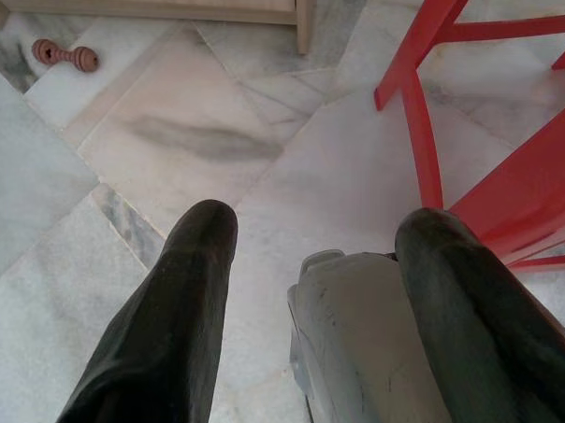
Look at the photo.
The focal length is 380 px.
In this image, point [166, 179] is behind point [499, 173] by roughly 29.7 centimeters.
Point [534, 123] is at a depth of 58.8 centimeters.
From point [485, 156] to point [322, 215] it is 27.0 centimeters.
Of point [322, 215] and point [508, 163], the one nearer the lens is point [508, 163].
